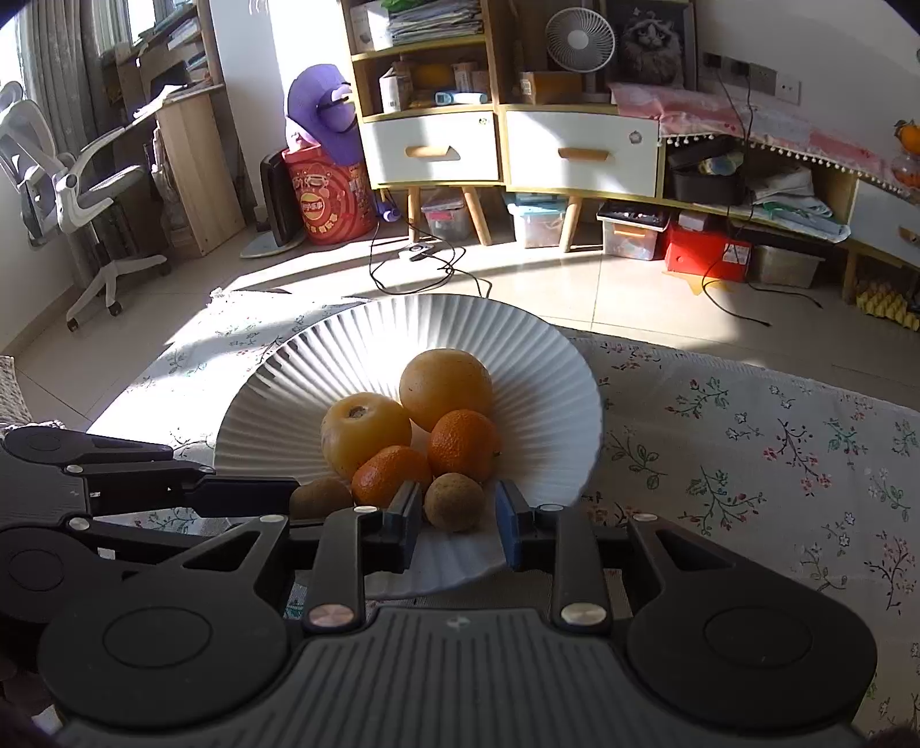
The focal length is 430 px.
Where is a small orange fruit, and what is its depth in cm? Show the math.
Location: (378, 479)
Edges: (352, 492), (426, 460)
Apparent span = sqrt((426 - 352)^2 + (492 - 460)^2) = 81 px
True span ≈ 3.6 cm
Distance from the camera = focal length * true span / apparent span = 430 * 3.6 / 81 = 19.1 cm
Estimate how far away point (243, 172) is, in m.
1.515
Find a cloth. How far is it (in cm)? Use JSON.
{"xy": [797, 473], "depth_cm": 19.2}
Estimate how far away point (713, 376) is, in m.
0.260
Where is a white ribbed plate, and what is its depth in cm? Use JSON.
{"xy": [547, 401], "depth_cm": 22.6}
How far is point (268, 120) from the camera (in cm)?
128.9
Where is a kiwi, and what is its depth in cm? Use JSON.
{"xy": [314, 499], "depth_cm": 16.9}
